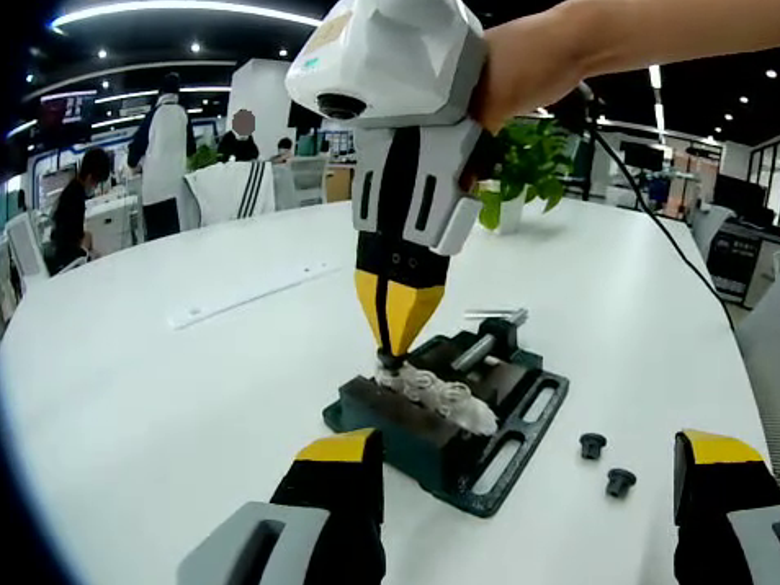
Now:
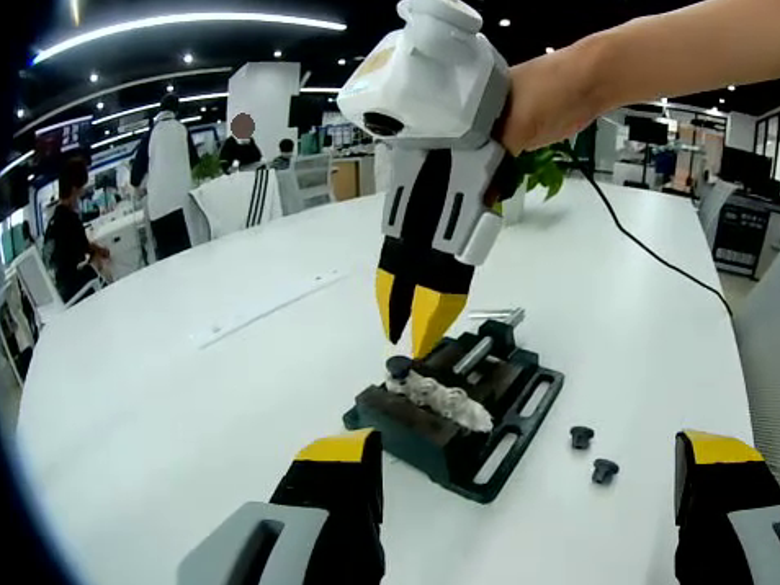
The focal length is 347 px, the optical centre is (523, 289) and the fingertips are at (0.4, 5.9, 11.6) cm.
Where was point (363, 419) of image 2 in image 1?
[347, 412]
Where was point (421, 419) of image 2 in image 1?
[413, 416]
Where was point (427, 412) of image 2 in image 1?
[422, 409]
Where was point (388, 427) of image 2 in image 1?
[375, 422]
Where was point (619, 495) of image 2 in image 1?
[634, 507]
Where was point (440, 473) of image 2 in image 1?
[433, 478]
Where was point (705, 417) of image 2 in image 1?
[707, 420]
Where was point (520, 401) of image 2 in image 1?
[523, 406]
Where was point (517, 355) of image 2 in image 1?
[520, 356]
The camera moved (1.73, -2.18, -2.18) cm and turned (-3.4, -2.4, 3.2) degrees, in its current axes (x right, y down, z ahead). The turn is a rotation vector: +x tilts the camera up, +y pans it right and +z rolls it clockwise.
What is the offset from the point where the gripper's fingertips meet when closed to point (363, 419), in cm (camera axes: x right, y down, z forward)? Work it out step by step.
In image 1: (347, 412)
Lens distortion: significant, but it mostly cancels in the depth
Without the rotation = (347, 412) rotated by (3.4, 2.4, -3.2) degrees = (374, 396)
Disparity in y = 396 − 419 = -23 px
Pixels from centre = 396 − 289 = 107 px
Depth = (focal length × move down − pixels from centre × move ahead) ÷ disparity = (347 × (-2.18) − 107 × (-2.18)) ÷ (-23) = (-756.46 − (-233.26)) ÷ (-23) = -523.2 ÷ (-23) = 22.7 cm
Right of the camera ≈ -12.0 cm
Down from the camera ≈ 9.7 cm
From the fingertips = (right, down, depth) − fingertips = (-12.0, 9.7, 22.7) − (0.4, 5.9, 11.6) = (-12.4, 3.8, 11.1) cm
Between the fingers? no
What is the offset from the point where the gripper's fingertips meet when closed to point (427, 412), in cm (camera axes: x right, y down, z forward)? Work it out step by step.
In image 1: (422, 409)
Lens distortion: too large to triangulate
Depth ≈ 21.6 cm
Right of the camera ≈ -6.4 cm
Down from the camera ≈ 8.3 cm
From the fingertips = (right, down, depth) − fingertips = (-6.4, 8.3, 21.6) − (0.4, 5.9, 11.6) = (-6.8, 2.4, 10.0) cm
Between the fingers? no
